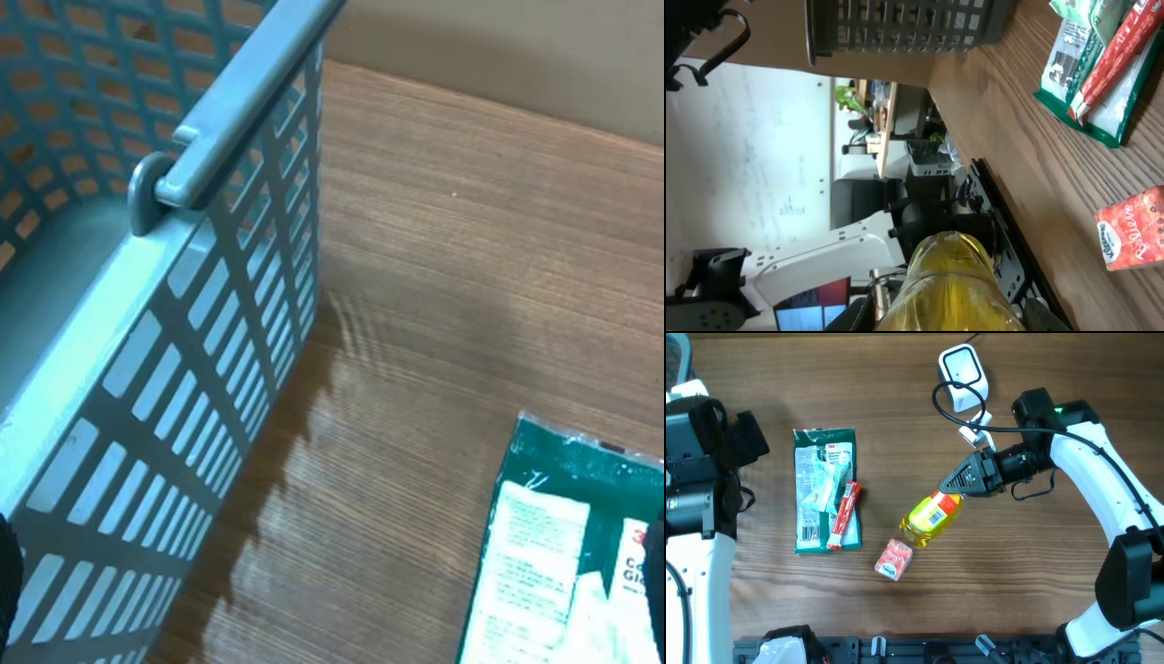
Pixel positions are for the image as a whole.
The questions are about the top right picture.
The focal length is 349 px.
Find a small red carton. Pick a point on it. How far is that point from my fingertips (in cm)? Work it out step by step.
Where the fingertips would meet: pixel (947, 315), depth ~ 9.5 cm
Small red carton: pixel (1145, 229), depth ~ 26.1 cm
Forward = object depth - fingertip depth = 26.1 - 9.5 = 16.6 cm
Right of the fingertips ~ 14.9 cm
Down from the fingertips ~ -0.3 cm
Distance = sqrt(forward**2 + right**2 + down**2) = sqrt(16.6**2 + 14.9**2 + (-0.3)**2) = 22.3 cm
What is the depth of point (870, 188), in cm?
286.4
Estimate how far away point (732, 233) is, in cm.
311.1
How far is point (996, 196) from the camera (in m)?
0.53
